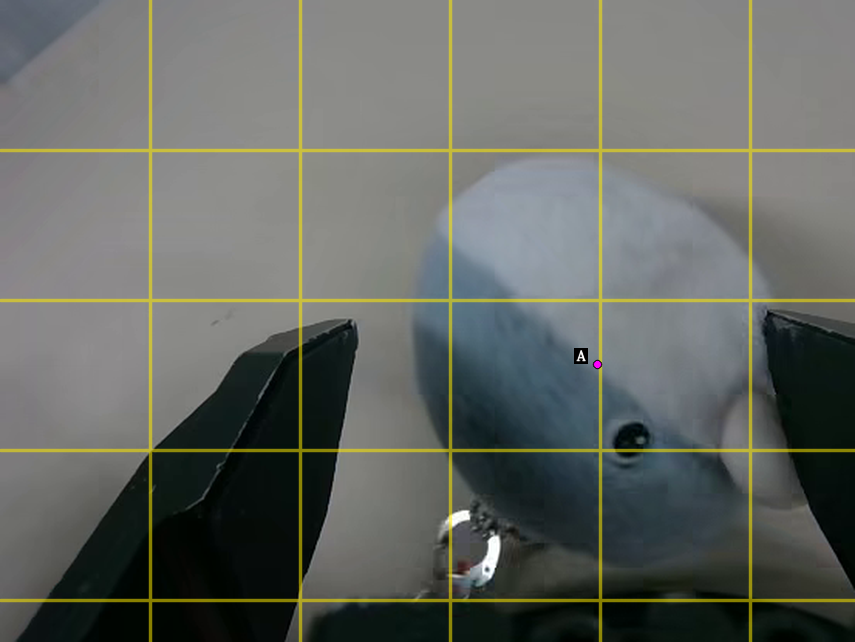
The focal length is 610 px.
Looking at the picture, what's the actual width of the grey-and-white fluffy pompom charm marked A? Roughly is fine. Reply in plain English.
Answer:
The grey-and-white fluffy pompom charm marked A is roughly 2 inches across.
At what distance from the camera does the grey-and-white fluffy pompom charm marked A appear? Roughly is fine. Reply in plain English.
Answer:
The grey-and-white fluffy pompom charm marked A lies at roughly 3 inches from the camera.
